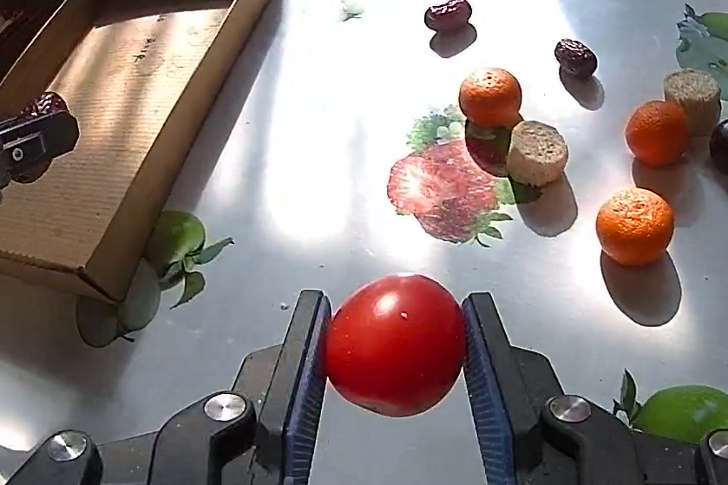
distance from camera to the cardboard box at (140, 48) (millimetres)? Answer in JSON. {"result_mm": 389}
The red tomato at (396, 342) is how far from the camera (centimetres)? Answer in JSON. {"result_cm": 10.1}
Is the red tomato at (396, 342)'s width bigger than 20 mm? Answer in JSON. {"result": true}
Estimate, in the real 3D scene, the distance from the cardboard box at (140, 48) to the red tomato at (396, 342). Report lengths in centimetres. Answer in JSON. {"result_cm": 37.6}
